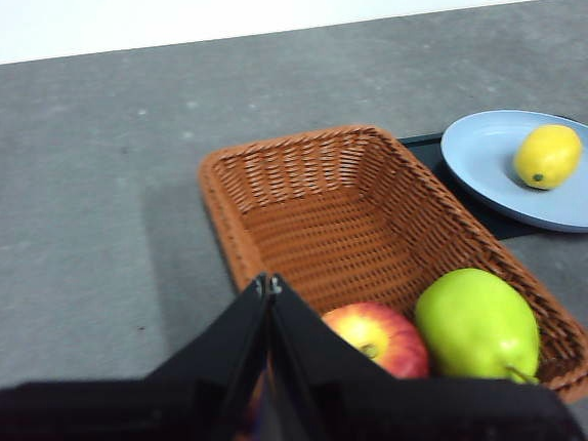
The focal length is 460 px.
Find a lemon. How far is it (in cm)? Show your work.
Position in the image: (548, 156)
Edges: (528, 135), (569, 175)
Size in pixels = √((569 − 528)² + (175 − 135)²) = 57 px
Real size ≈ 5.4 cm
Distance from the camera = focal length × real size / size in pixels = 460 × 5.4 / 57 = 43.6 cm
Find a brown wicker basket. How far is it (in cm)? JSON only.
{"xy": [334, 209], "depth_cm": 44.8}
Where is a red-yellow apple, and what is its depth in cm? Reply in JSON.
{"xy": [375, 328], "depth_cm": 27.5}
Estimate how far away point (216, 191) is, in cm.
39.0
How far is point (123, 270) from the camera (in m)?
0.41
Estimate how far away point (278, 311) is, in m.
0.10
